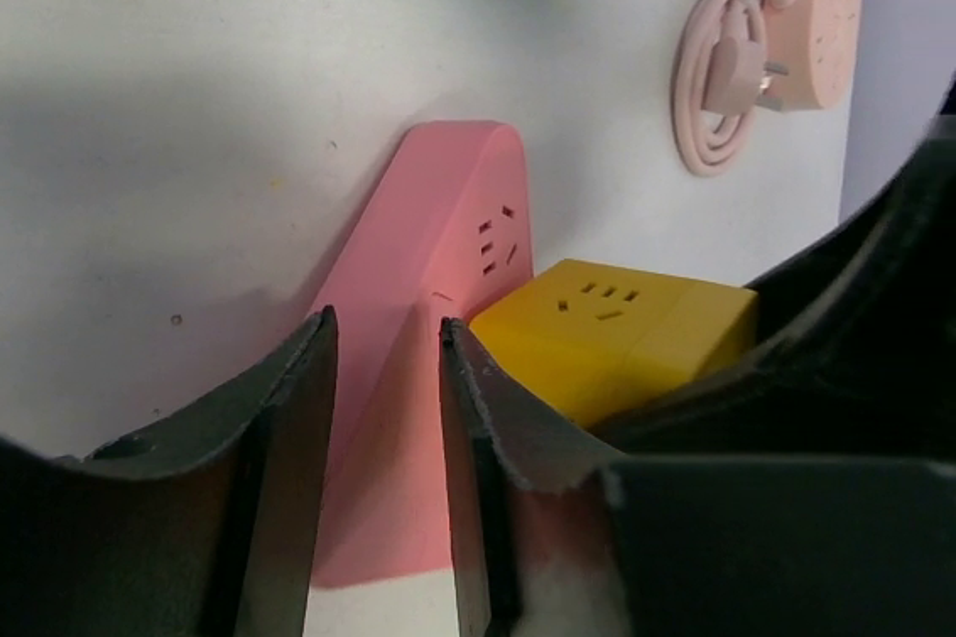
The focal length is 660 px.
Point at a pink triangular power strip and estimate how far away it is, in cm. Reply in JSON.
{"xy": [439, 245], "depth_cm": 16.6}
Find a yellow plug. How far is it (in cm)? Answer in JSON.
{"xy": [597, 338], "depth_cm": 15.8}
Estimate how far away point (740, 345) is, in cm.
16.3
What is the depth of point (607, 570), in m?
0.035
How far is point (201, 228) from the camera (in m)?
0.165
